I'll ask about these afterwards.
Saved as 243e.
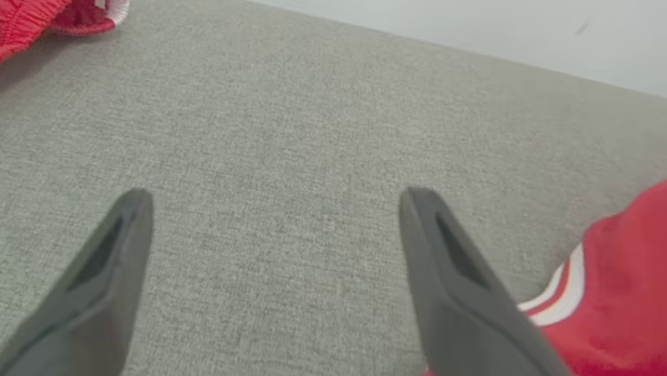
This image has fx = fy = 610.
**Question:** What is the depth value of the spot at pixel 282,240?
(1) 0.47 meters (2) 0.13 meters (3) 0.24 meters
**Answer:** (3) 0.24 meters

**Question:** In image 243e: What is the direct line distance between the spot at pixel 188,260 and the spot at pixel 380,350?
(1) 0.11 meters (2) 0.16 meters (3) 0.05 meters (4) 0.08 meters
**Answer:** (4) 0.08 meters

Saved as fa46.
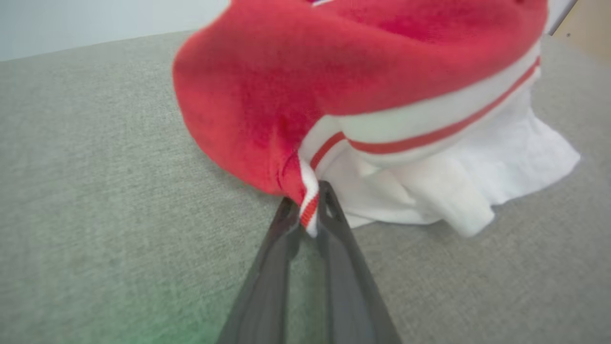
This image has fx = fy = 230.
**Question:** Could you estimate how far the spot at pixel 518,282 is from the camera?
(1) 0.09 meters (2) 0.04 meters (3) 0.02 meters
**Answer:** (1) 0.09 meters

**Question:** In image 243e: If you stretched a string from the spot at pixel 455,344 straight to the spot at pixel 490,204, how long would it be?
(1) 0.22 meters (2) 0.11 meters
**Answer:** (1) 0.22 meters

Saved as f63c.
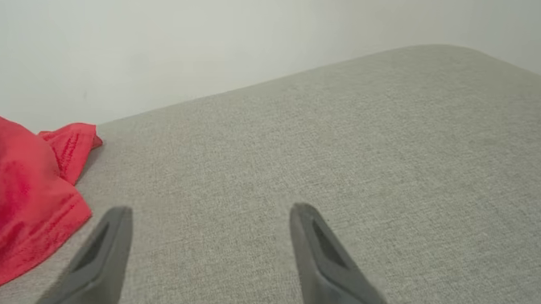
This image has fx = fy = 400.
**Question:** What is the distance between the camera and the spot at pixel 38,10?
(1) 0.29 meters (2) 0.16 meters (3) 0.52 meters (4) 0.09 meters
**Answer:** (3) 0.52 meters

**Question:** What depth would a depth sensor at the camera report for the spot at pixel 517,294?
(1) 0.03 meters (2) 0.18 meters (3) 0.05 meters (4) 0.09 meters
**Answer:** (2) 0.18 meters

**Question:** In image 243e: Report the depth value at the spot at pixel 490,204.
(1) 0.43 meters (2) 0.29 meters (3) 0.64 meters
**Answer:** (2) 0.29 meters

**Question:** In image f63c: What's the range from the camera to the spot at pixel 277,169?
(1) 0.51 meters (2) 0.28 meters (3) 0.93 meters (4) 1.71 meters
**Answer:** (2) 0.28 meters

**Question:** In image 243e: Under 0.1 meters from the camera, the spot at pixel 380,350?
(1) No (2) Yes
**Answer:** (1) No

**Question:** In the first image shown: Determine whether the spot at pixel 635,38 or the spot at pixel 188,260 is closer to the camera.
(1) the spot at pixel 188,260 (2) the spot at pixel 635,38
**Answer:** (1) the spot at pixel 188,260

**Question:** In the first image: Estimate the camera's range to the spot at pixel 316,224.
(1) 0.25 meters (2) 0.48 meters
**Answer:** (1) 0.25 meters

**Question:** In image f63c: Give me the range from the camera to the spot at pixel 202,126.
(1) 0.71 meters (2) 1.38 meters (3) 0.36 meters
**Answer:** (3) 0.36 meters

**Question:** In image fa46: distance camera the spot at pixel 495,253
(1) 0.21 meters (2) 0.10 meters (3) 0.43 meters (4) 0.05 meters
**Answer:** (2) 0.10 meters

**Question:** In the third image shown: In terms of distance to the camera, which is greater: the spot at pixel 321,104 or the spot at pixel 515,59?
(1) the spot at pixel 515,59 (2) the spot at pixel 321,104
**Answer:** (1) the spot at pixel 515,59

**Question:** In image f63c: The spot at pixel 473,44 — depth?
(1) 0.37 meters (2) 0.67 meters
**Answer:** (2) 0.67 meters

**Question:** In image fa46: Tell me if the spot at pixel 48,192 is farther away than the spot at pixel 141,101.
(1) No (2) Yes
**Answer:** (1) No

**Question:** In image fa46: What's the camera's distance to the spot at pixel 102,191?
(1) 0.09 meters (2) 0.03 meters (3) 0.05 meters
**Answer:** (1) 0.09 meters

